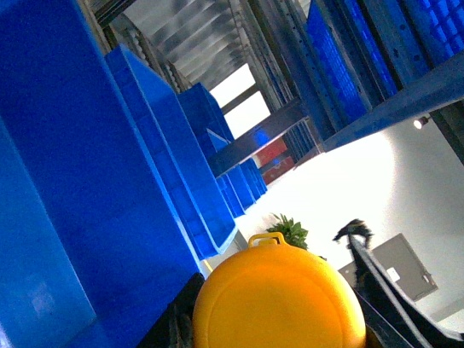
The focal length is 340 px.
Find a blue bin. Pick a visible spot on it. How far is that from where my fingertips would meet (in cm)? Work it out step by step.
Where the fingertips would meet: at (261, 279), depth ≈ 10.2 cm
Blue bin: at (211, 240), depth ≈ 60.9 cm
Ahead = object depth - fingertip depth = 60.9 - 10.2 = 50.7 cm
Right of the fingertips ≈ -4.3 cm
Down from the fingertips ≈ 3.7 cm
Straight-line distance = √(ahead² + right² + down²) = √(50.7² + (-4.3)² + 3.7²) = 51.0 cm
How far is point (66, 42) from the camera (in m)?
0.446
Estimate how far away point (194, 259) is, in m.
0.456
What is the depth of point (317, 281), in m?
0.074
